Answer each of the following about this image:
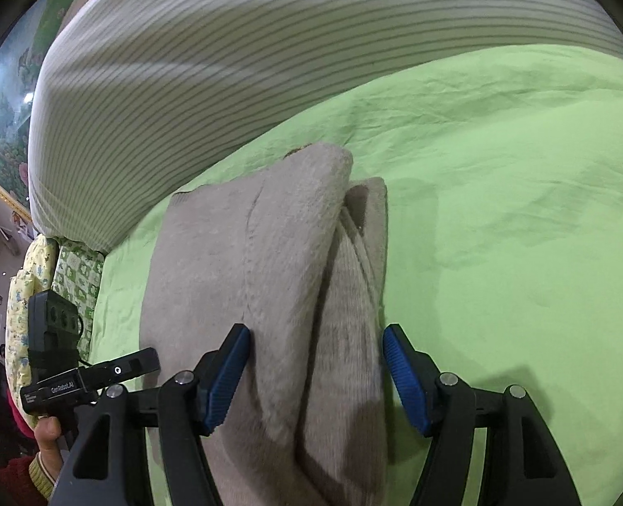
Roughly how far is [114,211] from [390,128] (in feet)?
1.465

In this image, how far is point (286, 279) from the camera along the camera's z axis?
115mm

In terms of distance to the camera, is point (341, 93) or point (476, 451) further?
point (341, 93)

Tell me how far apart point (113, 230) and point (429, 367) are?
562mm

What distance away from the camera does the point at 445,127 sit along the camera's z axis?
0.480 feet

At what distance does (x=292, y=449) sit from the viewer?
90 mm

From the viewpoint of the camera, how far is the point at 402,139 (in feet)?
0.540

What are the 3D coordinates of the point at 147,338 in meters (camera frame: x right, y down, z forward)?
(-0.146, 0.073, 0.183)

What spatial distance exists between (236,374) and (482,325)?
11.1cm

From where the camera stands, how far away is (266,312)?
114mm

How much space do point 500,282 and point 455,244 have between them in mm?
32

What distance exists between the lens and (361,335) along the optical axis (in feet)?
0.347

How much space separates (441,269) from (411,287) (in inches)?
0.74

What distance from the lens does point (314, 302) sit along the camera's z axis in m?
0.110

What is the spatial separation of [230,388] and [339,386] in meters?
0.046

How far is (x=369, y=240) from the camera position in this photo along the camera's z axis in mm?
139

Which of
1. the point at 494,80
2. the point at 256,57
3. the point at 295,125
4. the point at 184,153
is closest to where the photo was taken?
the point at 494,80

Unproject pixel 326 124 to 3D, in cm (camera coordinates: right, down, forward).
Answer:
(1.2, -11.2, 20.2)

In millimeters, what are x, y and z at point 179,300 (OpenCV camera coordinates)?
(-99, 34, 170)

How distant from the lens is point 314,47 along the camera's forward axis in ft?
0.522

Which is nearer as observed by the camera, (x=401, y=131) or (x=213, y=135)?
(x=401, y=131)

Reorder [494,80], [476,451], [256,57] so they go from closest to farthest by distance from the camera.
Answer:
[476,451]
[494,80]
[256,57]

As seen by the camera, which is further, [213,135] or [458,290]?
[213,135]
